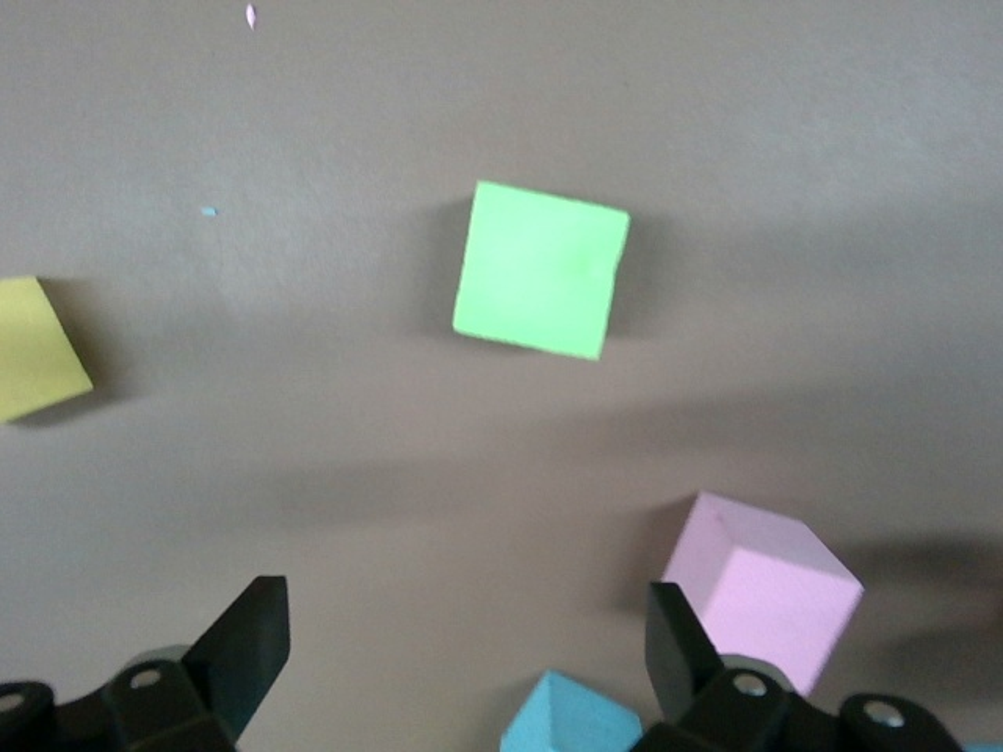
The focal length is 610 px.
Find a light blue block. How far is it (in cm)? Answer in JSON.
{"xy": [566, 716], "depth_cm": 32.4}
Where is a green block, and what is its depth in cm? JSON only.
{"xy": [541, 259], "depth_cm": 23.9}
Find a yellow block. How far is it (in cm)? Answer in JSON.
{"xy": [43, 375], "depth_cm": 29.8}
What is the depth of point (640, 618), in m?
0.341
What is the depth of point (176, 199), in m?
0.299
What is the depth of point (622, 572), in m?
0.335
